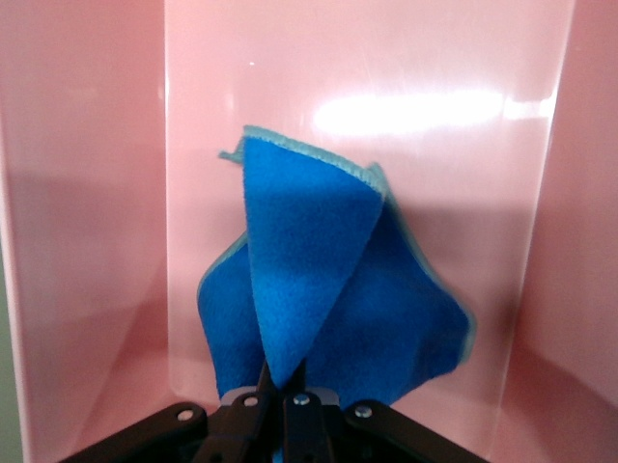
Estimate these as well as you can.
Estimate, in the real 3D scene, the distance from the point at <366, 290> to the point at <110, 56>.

About 178 mm, straight-line.

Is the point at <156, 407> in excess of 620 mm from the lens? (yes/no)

no

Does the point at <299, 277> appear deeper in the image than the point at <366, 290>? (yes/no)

no

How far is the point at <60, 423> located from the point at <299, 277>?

My estimate is 154 mm.

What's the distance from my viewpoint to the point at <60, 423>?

Roughly 191 mm from the viewpoint.

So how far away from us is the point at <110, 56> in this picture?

The depth is 190 mm.

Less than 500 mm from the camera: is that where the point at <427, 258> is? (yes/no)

yes

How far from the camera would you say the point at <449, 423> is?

It's about 226 mm away.

